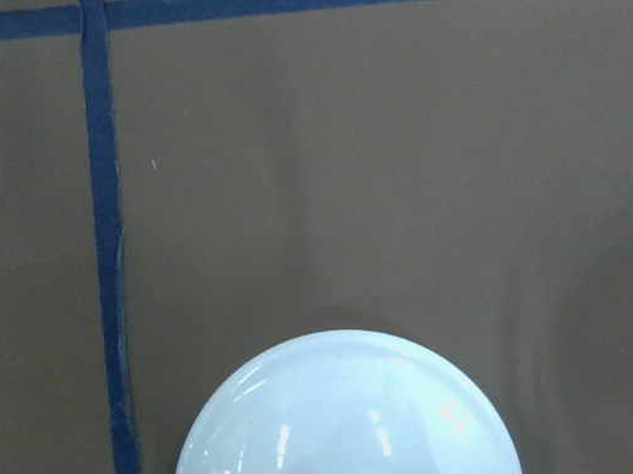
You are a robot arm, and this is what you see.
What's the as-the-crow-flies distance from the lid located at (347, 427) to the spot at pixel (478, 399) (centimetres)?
Approximately 4.3 centimeters
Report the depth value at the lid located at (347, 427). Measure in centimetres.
Approximately 18.6 centimeters
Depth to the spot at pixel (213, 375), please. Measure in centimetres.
Approximately 19.5 centimeters
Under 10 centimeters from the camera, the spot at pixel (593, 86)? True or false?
False
